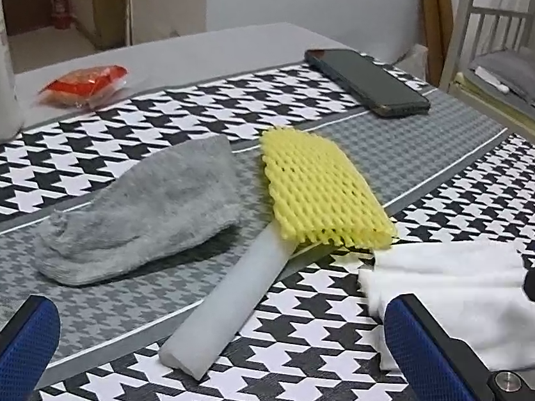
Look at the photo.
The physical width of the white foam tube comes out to 2 cm.
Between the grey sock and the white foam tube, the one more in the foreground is the white foam tube.
